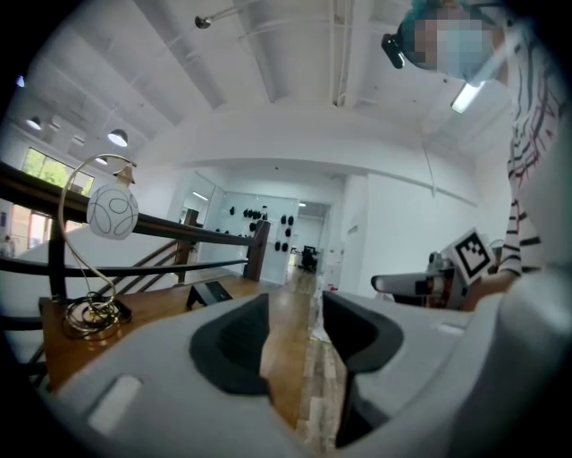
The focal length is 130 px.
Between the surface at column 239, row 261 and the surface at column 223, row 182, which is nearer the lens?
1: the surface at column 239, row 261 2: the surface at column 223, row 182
1
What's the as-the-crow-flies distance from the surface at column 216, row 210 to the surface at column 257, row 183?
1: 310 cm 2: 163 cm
2
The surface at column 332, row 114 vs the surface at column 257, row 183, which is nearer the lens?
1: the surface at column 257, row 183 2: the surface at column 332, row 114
2
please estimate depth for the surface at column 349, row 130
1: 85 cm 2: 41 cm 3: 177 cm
3
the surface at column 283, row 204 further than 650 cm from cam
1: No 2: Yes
1
